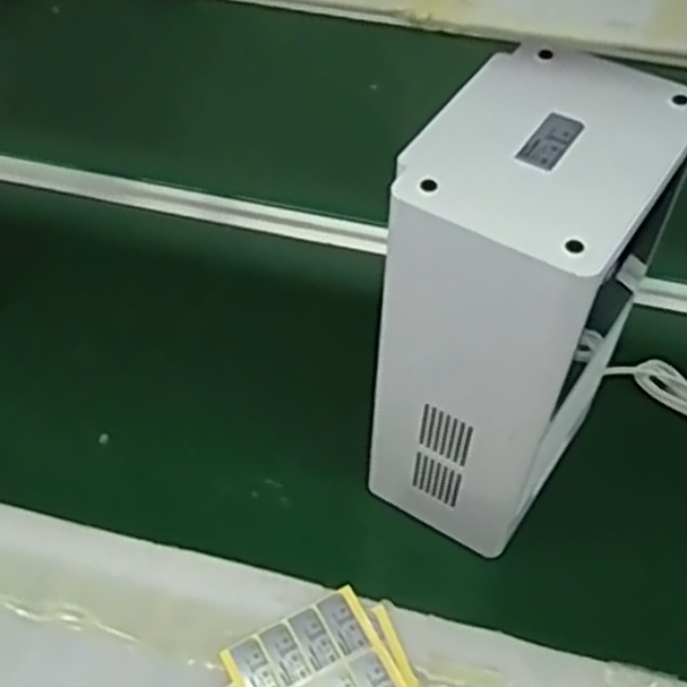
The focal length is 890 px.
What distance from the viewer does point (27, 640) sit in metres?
0.696

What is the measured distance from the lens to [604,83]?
615 millimetres

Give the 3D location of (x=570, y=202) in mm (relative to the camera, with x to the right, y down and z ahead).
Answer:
(132, -81, 543)

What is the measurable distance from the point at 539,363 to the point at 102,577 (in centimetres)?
40.4

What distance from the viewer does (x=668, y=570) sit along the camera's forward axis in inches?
34.06

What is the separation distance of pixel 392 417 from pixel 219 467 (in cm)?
34.8

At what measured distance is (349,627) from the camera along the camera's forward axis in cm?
70.9

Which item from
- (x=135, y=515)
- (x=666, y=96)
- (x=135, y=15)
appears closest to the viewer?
(x=666, y=96)

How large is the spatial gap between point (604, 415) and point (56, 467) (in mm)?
575

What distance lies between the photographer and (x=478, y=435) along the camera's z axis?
2.191 ft

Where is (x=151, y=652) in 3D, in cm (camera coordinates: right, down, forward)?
(-15.6, 25.0, 69.5)

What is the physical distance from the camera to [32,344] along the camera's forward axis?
937 mm

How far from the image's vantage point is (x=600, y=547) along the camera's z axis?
2.921 ft

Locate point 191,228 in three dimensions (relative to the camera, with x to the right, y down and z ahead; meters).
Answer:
(-0.169, -0.125, 0.989)

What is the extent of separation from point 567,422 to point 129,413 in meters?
0.467

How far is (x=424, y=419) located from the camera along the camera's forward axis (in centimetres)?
68.4

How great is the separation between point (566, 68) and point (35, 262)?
1.876 ft

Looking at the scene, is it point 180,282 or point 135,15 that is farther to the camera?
point 135,15

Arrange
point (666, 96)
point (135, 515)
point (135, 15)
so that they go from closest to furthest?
point (666, 96), point (135, 515), point (135, 15)

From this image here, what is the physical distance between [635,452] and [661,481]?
1.45 inches

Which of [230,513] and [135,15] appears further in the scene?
[135,15]

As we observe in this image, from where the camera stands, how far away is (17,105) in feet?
4.265
